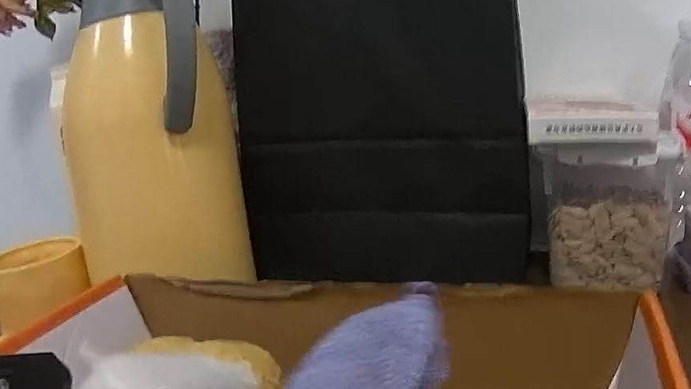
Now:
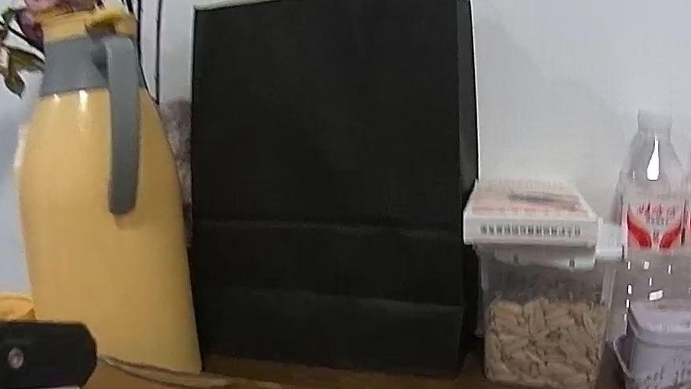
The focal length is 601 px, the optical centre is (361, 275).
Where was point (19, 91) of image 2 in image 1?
[50, 33]
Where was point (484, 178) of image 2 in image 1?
[532, 93]
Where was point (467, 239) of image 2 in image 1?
[532, 140]
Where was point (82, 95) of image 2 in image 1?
[127, 20]
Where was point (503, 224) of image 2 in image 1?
[567, 124]
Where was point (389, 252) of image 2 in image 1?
[448, 163]
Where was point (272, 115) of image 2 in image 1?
[320, 35]
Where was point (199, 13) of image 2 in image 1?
out of view
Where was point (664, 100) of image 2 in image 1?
out of view
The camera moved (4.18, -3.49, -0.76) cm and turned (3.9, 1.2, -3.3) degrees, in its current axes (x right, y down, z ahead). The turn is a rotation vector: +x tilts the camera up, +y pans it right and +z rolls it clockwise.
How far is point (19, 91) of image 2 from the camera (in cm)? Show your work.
In image 1: (50, 33)
Lens distortion: too large to triangulate
Estimated depth ≈ 50.9 cm
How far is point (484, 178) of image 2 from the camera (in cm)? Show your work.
In image 1: (532, 93)
Lens distortion: too large to triangulate
Estimated depth ≈ 56.4 cm
